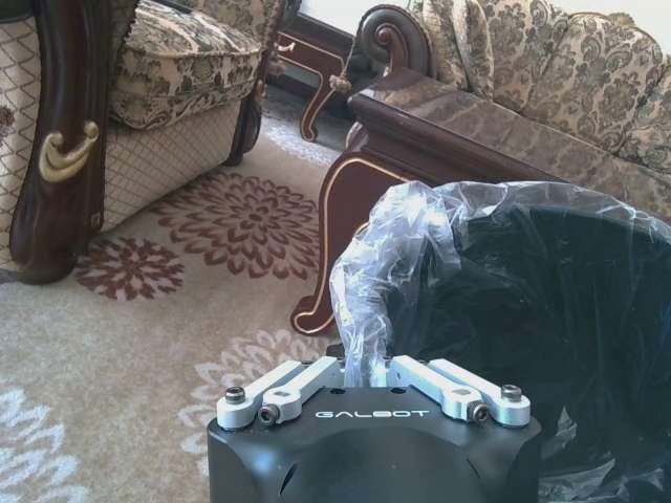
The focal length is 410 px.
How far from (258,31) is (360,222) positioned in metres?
0.768

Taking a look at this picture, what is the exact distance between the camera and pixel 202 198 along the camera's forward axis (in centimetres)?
122.3

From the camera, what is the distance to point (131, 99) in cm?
74.5

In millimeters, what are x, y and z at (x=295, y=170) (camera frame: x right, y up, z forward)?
(-166, 345, 1642)

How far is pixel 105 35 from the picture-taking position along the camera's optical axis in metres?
0.625

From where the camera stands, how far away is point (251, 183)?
141.1 cm

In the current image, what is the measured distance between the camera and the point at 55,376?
635mm

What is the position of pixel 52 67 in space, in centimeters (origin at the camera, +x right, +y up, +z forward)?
(-40.3, 26.9, 58.1)

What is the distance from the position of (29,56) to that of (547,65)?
2.226 meters

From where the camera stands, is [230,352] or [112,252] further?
[112,252]

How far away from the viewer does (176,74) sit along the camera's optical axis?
78.6 cm

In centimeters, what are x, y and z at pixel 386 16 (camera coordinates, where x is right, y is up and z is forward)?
(19.3, 94.0, 160.0)

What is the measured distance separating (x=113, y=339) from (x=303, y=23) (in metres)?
1.558

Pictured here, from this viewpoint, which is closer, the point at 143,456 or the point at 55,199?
the point at 143,456

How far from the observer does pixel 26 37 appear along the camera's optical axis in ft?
1.778

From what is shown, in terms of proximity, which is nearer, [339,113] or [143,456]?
[143,456]

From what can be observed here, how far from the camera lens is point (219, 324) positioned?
84.3 centimetres

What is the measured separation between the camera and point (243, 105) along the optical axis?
1.305 metres

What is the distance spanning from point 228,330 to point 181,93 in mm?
485

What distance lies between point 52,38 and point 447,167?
1.954 feet

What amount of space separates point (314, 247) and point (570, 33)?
71.78 inches

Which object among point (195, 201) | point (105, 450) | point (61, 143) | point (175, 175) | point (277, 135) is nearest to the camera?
point (105, 450)

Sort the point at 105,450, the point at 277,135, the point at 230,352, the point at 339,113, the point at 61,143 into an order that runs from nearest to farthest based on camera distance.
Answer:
the point at 105,450
the point at 61,143
the point at 230,352
the point at 277,135
the point at 339,113
